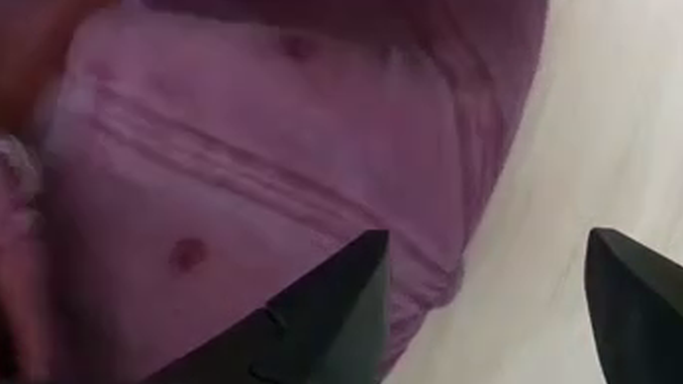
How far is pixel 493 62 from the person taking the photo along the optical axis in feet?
0.475

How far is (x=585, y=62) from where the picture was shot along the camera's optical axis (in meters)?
0.170

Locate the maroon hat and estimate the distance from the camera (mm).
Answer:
(228, 84), 150 mm

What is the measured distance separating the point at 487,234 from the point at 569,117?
0.130 feet

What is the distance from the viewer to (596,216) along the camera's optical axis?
174 mm

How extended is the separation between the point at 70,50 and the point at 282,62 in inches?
2.04

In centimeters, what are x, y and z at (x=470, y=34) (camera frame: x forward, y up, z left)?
(14.2, 3.6, -3.0)

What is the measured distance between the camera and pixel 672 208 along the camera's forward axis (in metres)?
0.173

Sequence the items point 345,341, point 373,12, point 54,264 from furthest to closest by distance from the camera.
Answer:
1. point 54,264
2. point 373,12
3. point 345,341

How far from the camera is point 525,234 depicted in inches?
6.89

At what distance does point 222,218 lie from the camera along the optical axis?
16.5 cm

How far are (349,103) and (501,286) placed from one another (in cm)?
7.0

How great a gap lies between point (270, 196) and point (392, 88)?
4.1 centimetres

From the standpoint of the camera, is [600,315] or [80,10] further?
[80,10]

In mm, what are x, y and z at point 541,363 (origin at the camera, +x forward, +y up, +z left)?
(178, -48, -56)

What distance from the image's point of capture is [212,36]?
148 mm

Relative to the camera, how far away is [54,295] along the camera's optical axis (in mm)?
163

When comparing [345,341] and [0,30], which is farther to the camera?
[0,30]
